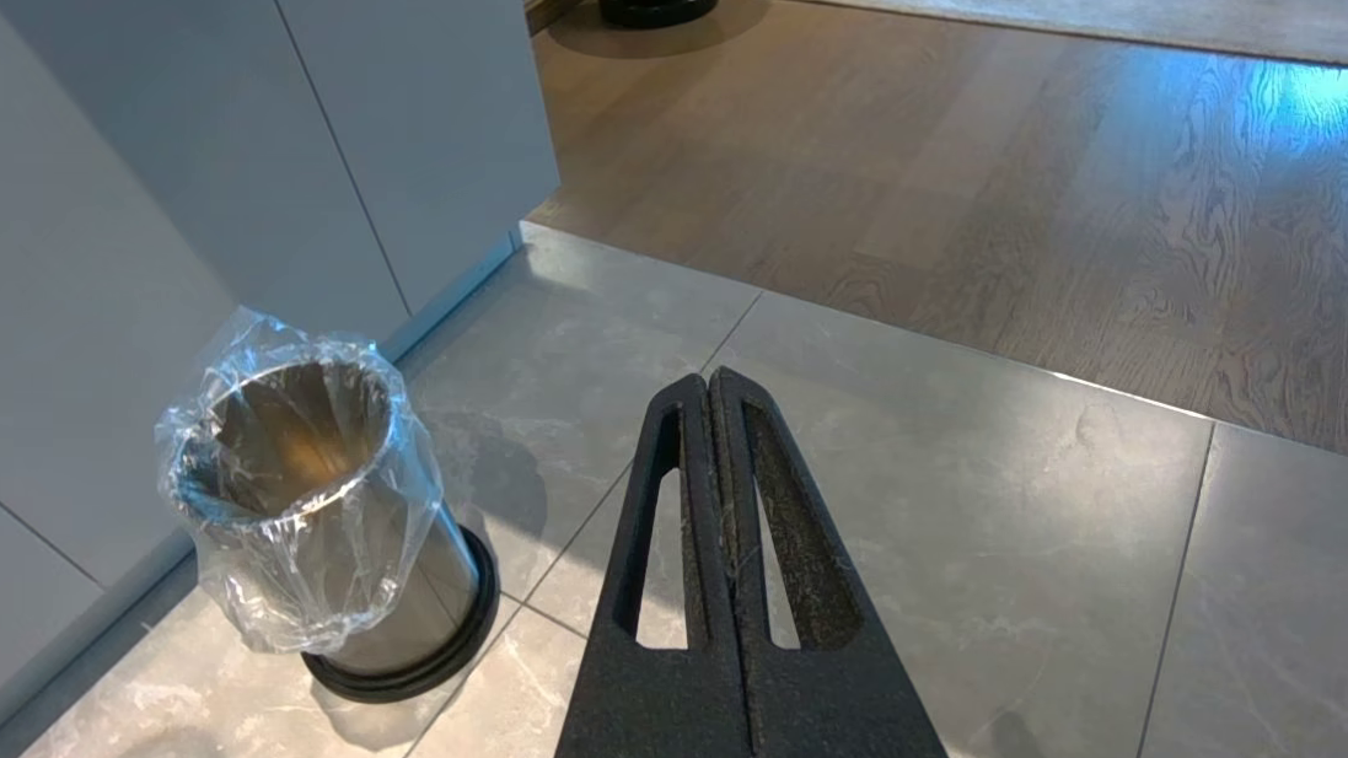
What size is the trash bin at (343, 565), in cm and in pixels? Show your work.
True size ~ 40.1 cm
Edges: (227, 334), (409, 695)
Apparent size = sqrt((409 - 227)**2 + (695 - 334)**2) = 404 px
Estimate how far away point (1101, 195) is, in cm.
124.5
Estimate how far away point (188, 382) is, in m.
0.830
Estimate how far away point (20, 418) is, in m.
0.705
